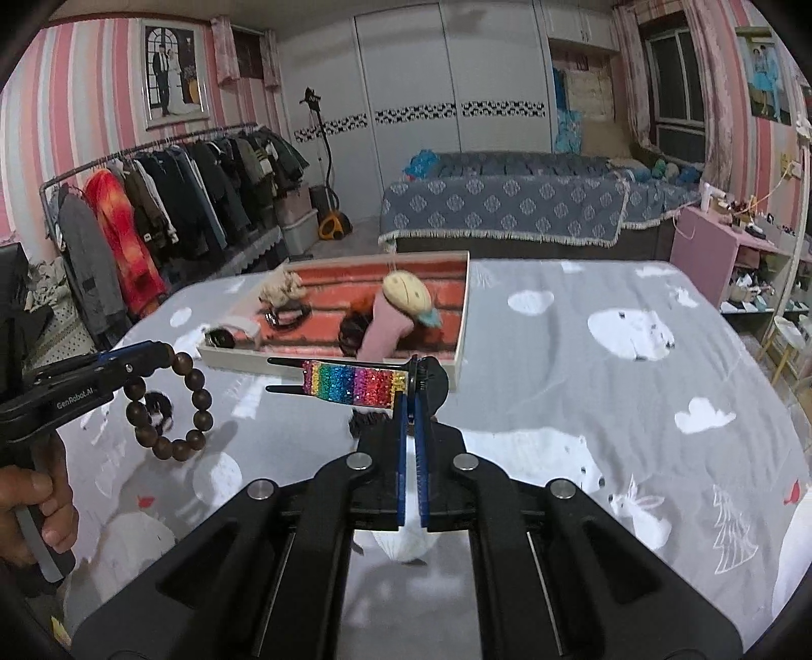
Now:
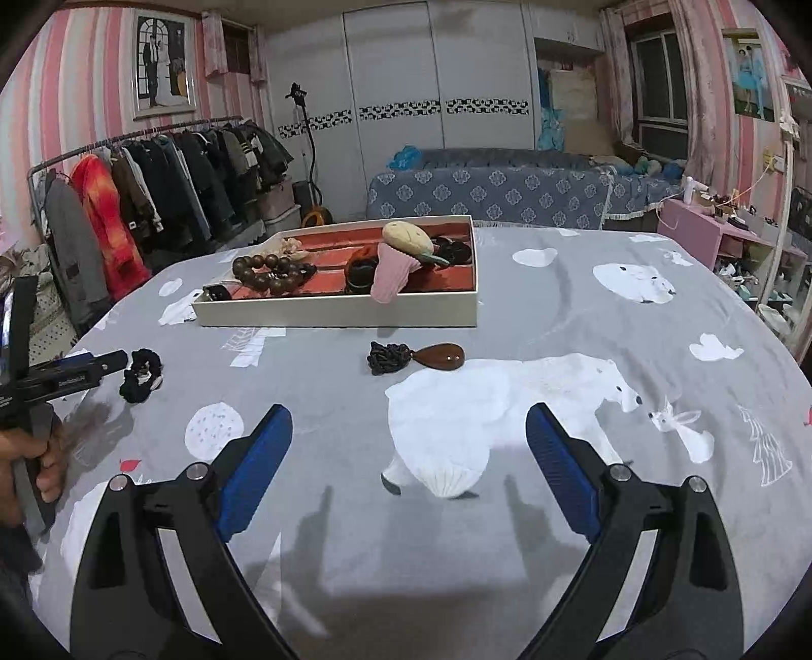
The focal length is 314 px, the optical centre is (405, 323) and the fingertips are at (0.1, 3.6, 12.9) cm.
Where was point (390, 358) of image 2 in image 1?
[369, 426]
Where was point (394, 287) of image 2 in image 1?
[380, 354]
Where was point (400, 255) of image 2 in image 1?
[394, 316]
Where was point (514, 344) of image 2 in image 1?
[492, 413]
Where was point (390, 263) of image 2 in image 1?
[382, 326]
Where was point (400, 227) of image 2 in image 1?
[400, 284]
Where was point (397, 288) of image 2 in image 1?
[383, 355]
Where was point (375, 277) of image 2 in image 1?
[364, 343]
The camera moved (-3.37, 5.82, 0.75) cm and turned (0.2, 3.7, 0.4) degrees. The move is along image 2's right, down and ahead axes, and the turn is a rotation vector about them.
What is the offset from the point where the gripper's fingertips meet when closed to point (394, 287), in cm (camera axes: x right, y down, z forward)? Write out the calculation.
Same point in image 1: (380, 354)
Lens distortion: small
Without the rotation = (380, 354) rotated by (-0.2, -3.7, -0.4) degrees = (360, 356)
Parallax in y = 356 - 287 = 69 px
Pixels from centre = 356 - 323 = 33 px
Depth = (focal length * move down - pixels from centre * move ahead) / parallax = (314 * 5.82 - 33 * 0.75) / 69 = (1827.48 - 24.75) / 69 = 1802.73 / 69 = 26.1 cm
Right of the camera = (x - centre x) * depth / focal length = (394 - 405) * 26.1 / 314 = -0.9 cm
Down from the camera = (y - centre y) * depth / focal length = (287 - 323) * 26.1 / 314 = -3.0 cm
Offset = (right, down, depth) - fingertips = (-0.9, -3.0, 26.1) - (0.1, 3.6, 12.9) = (-1.0, -6.6, 13.2) cm
Between the fingers? no
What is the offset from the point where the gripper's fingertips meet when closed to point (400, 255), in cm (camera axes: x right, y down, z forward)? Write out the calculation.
Same point in image 1: (394, 316)
Lens distortion: small
Without the rotation = (394, 316) rotated by (-0.2, -3.7, -0.4) degrees = (374, 317)
Parallax in y = 317 - 255 = 62 px
Pixels from centre = 317 - 323 = -6 px
Depth = (focal length * move down - pixels from centre * move ahead) / parallax = (314 * 5.82 - (-6) * 0.75) / 62 = (1827.48 - (-4.5)) / 62 = 1831.98 / 62 = 29.5 cm
Right of the camera = (x - centre x) * depth / focal length = (400 - 405) * 29.5 / 314 = -0.5 cm
Down from the camera = (y - centre y) * depth / focal length = (255 - 323) * 29.5 / 314 = -6.4 cm
Offset = (right, down, depth) - fingertips = (-0.5, -6.4, 29.5) - (0.1, 3.6, 12.9) = (-0.6, -10.0, 16.6) cm
Between the fingers? no
